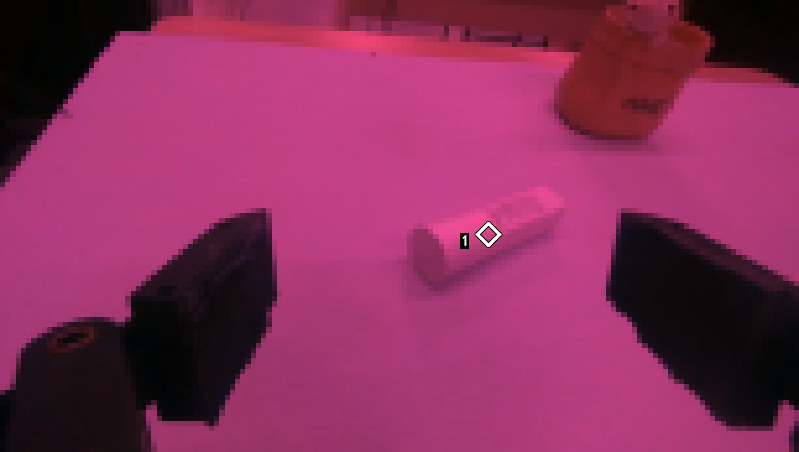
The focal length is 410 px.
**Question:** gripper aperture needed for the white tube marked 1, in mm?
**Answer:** Roughly 23 millimetres

